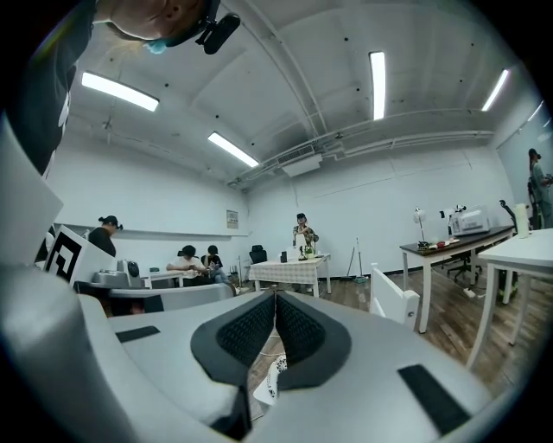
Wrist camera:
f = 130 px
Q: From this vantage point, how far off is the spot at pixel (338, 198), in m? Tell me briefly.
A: 3.01 m, roughly.
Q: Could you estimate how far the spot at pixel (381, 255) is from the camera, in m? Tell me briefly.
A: Its depth is about 2.39 m.
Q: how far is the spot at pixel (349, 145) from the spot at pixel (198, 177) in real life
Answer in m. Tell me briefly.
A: My estimate is 3.95 m.
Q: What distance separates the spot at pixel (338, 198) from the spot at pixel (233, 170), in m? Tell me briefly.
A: Approximately 3.00 m.
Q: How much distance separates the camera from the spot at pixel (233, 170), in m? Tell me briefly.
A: 3.58 m or so.
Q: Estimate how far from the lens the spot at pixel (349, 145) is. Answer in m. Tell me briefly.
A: Estimated at 2.73 m.
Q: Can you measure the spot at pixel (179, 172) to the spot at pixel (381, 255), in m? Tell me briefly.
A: Around 5.01 m.
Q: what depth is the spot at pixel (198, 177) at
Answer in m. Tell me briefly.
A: Approximately 2.99 m.
